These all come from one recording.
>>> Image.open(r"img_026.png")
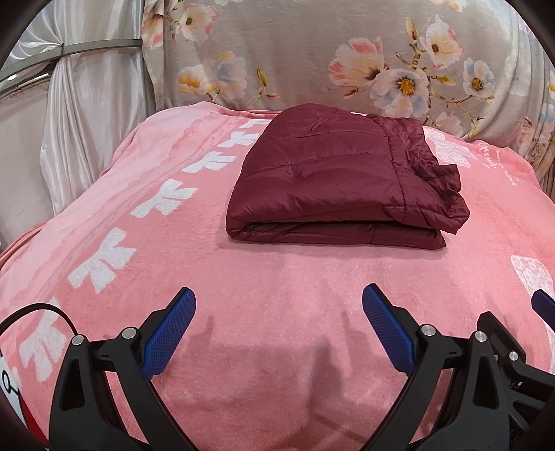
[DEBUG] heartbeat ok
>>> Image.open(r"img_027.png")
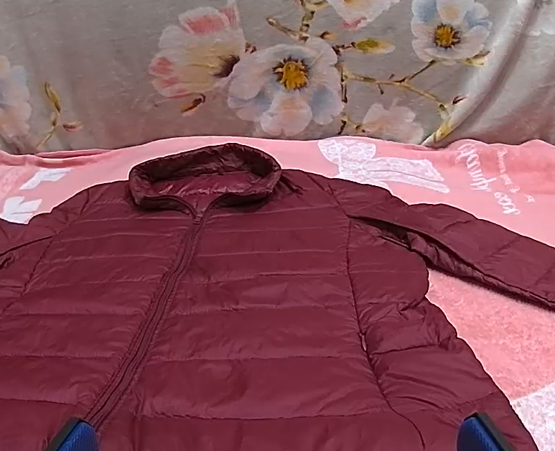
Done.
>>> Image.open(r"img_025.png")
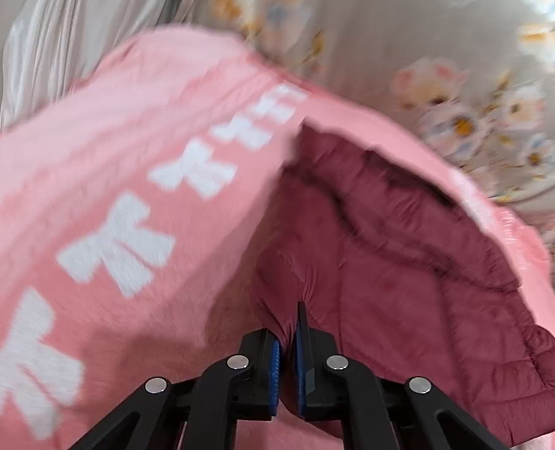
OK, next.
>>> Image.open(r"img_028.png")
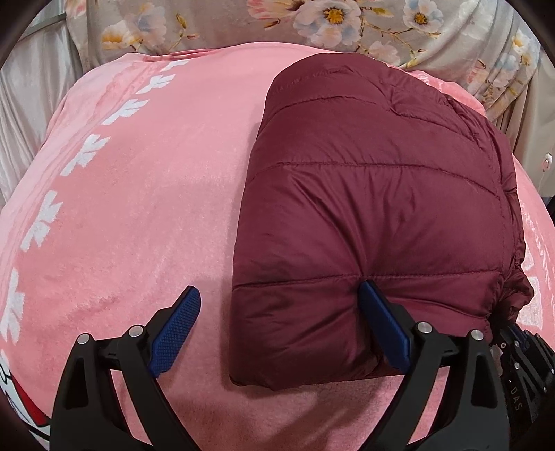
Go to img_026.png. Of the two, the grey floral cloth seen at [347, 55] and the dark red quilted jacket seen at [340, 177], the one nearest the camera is the dark red quilted jacket.
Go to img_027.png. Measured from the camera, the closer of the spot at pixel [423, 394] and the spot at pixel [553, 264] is the spot at pixel [423, 394].
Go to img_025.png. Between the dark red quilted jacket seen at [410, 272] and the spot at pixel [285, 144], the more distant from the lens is the spot at pixel [285, 144].
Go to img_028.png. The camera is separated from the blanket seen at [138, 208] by seven inches.
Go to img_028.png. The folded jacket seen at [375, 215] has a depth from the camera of four inches.
